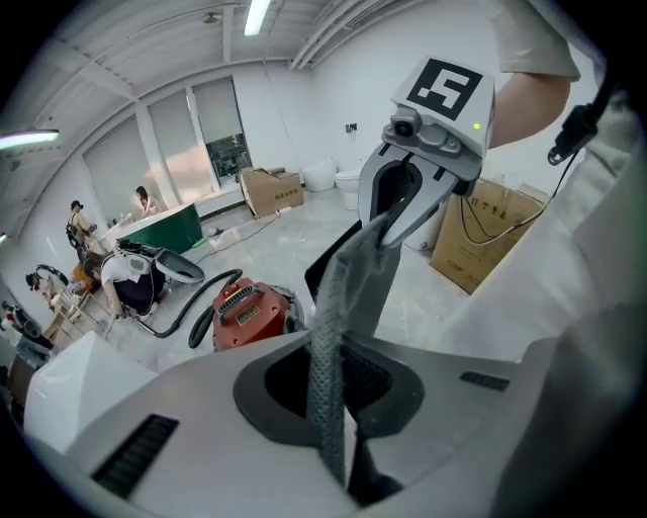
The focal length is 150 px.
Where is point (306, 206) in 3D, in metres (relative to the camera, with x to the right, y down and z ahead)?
(-0.221, -0.735, 2.177)

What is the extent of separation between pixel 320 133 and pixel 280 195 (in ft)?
6.402

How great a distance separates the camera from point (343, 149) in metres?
2.447

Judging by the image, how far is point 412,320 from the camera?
70.6 cm

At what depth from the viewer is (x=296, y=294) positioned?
93.8 centimetres

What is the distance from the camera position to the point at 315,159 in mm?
2985

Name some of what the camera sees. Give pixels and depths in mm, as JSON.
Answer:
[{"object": "vacuum cleaner", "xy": [247, 310], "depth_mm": 374}]

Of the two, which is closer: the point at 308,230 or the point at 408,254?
the point at 408,254

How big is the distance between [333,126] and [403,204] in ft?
10.795

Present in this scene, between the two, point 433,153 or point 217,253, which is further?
point 217,253

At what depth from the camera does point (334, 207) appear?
79.39 inches

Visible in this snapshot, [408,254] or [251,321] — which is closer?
[251,321]

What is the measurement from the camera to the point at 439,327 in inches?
25.18

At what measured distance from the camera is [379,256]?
0.499 ft

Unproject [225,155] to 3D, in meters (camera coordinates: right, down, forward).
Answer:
(-1.849, -1.962, 2.343)

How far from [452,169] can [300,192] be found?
232.6 cm

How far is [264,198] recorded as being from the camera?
1.952 m

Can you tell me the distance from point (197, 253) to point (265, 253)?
3.328 feet
